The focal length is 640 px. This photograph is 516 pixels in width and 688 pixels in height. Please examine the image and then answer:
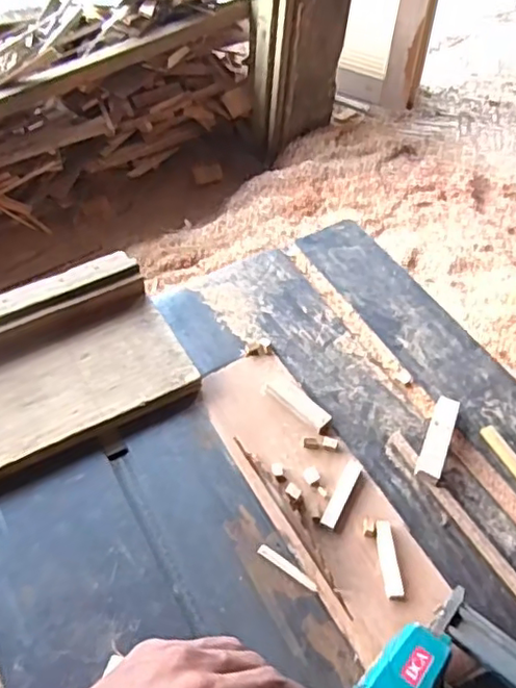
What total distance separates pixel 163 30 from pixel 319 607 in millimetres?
1897

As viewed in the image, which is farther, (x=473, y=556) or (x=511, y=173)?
(x=511, y=173)

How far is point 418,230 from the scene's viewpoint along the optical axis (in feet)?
6.801

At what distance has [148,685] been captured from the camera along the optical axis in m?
0.328

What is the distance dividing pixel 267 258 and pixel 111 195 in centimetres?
132.1

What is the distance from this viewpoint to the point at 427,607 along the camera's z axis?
697 mm

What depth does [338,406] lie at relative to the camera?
0.856 metres

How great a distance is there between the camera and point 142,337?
2.882 ft

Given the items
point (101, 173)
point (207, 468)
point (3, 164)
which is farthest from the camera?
point (101, 173)

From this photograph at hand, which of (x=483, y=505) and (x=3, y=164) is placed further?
(x=3, y=164)

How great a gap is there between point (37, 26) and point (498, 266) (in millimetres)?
1512

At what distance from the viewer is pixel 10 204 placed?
6.473 feet

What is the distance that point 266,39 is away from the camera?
2094 millimetres

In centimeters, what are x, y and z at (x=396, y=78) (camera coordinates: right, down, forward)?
(57.4, -109.8, 269.0)

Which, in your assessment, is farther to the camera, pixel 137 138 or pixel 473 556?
pixel 137 138

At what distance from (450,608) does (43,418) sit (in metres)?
0.513

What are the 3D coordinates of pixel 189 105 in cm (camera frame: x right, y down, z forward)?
(-24.1, -84.2, 226.4)

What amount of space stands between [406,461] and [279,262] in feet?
1.246

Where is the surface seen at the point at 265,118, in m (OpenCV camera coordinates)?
(0.027, -0.796, 2.270)

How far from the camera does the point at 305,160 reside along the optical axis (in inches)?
90.13

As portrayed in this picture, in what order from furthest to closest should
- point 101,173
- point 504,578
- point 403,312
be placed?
point 101,173 → point 403,312 → point 504,578

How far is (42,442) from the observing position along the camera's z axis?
2.544ft

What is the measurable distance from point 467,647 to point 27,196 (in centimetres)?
181.9
